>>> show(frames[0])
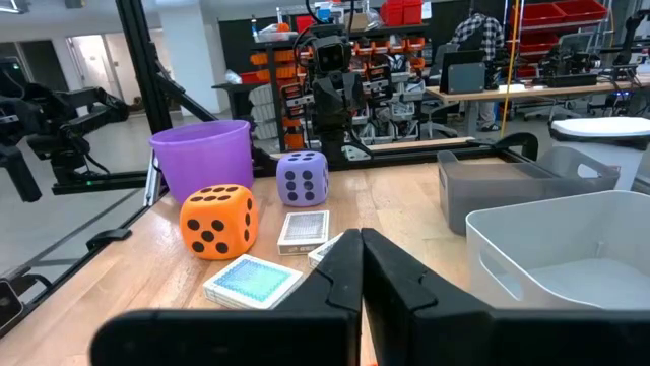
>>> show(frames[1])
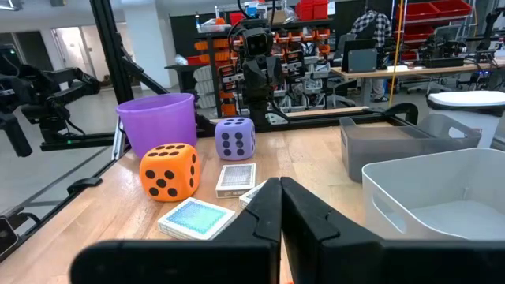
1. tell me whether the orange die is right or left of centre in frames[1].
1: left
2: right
1
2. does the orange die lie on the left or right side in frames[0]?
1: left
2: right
1
